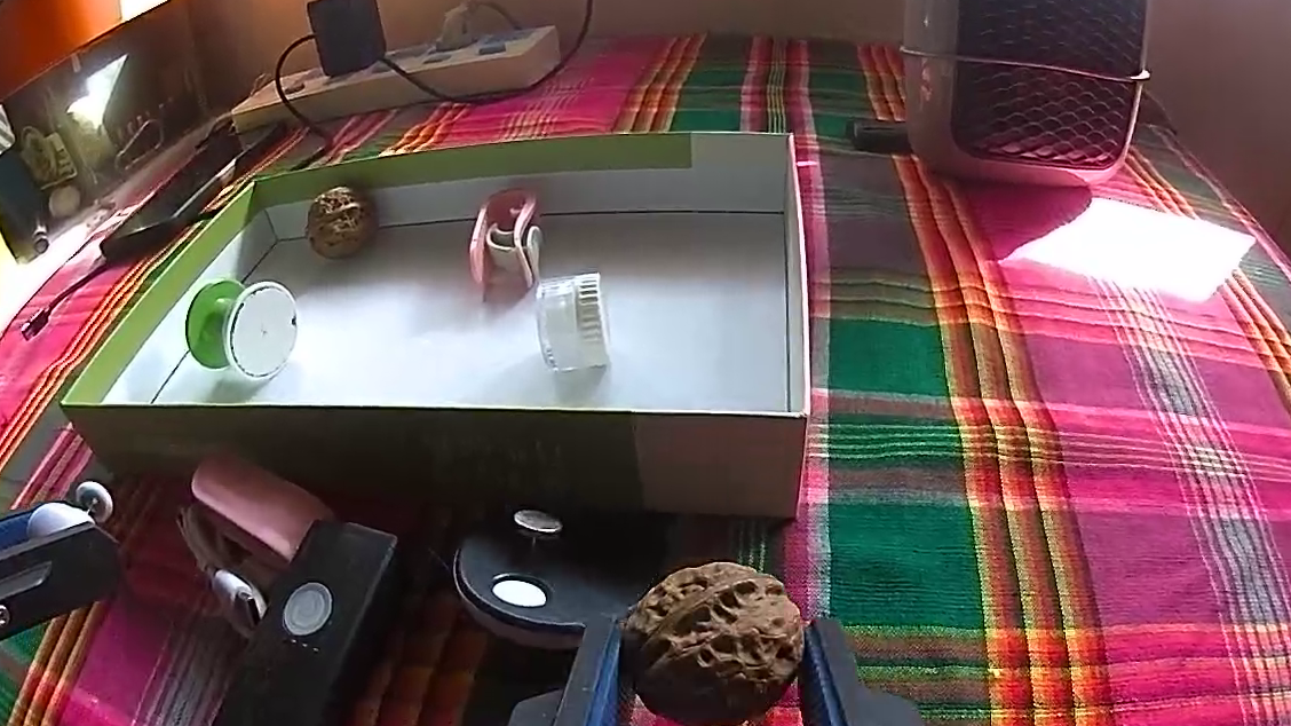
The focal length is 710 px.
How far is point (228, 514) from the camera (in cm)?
14.7
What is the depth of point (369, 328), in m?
0.23
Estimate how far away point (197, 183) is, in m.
0.33
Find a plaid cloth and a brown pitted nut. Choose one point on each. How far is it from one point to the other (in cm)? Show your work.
Plaid cloth: at (1146, 544), depth ≈ 16.1 cm
Brown pitted nut: at (713, 637), depth ≈ 10.7 cm
Offset across the image ≈ 11.6 cm
Depth offset = 16.1 − 10.7 = 5.4 cm
Straight-line distance = √(offset across the image² + depth offset²) = √(11.6² + 5.4²) = 12.8 cm
